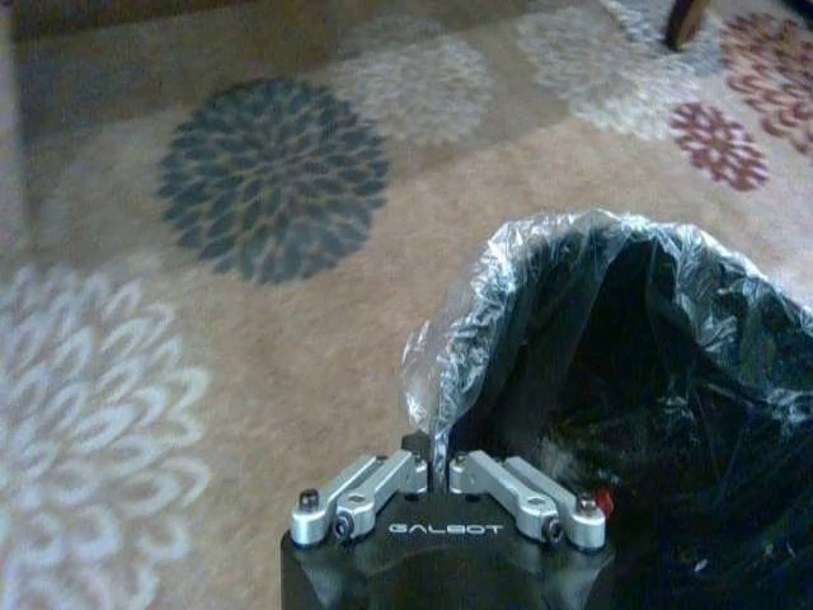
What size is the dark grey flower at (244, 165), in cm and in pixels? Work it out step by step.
Real size ~ 35.0 cm
Edges: (176, 130), (368, 229)
Size in pixels = sqrt((368 - 176)**2 + (229 - 130)**2) = 216 px
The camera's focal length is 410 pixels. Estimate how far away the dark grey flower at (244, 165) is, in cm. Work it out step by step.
Depth = focal length * real size / size in pixels = 410 * 35.0 / 216 = 66.4 cm
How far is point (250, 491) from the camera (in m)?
0.475
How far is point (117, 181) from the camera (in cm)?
62.8
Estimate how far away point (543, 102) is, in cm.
86.0
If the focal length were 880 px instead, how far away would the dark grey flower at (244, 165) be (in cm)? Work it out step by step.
Depth = focal length * real size / size in pixels = 880 * 35.0 / 216 = 142.6 cm
